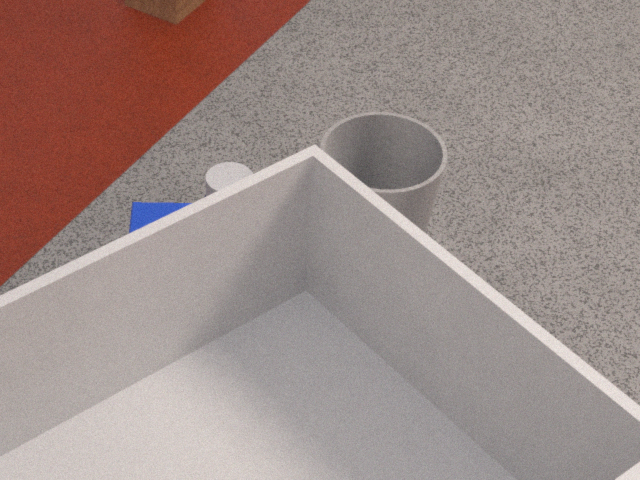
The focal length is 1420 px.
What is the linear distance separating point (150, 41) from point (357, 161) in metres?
1.36

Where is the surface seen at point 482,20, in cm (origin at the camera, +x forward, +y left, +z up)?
(120.7, -13.8, 18.7)

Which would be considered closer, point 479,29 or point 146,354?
point 146,354

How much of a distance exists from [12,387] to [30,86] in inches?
55.31

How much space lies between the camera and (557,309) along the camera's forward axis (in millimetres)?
956

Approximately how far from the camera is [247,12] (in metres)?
2.33

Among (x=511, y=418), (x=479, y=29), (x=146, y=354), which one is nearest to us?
(x=511, y=418)

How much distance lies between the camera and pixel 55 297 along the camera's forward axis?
2.603ft

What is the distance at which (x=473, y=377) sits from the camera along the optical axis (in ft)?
2.74

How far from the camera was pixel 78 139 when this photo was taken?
2.07m

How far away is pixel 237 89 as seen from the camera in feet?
3.68

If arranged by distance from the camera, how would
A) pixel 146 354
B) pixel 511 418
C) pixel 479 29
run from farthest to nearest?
pixel 479 29 → pixel 146 354 → pixel 511 418

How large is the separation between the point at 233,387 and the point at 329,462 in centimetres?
8.3

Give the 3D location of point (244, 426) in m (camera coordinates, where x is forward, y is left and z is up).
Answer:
(0.866, 0.046, -0.114)

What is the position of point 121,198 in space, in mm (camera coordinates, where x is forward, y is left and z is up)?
(1020, 143, 30)

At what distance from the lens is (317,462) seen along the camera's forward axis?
33.38 inches

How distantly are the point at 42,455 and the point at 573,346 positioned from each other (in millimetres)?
348

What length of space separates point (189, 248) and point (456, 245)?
9.07 inches

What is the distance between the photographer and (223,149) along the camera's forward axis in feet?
3.50

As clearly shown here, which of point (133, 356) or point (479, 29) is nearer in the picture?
point (133, 356)

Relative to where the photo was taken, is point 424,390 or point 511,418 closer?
point 511,418

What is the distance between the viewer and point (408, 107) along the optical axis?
3.653 ft

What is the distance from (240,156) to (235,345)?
195 millimetres
